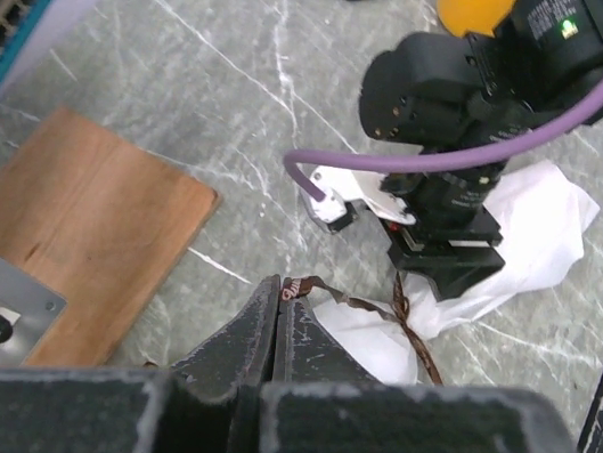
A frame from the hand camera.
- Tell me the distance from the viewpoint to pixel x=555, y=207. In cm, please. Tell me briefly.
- Somewhere near 45.6 centimetres.
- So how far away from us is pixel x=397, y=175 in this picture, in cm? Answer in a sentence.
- It's about 39.0 centimetres away.
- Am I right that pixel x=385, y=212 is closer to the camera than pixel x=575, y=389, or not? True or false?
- true
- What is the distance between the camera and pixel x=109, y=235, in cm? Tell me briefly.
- 49.5 centimetres or so.
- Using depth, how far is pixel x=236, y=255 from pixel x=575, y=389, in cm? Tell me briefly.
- Looks like 34.5 centimetres.
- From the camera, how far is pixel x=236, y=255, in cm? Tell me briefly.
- Roughly 50.0 centimetres.
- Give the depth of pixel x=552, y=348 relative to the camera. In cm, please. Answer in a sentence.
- That's 46.3 centimetres.
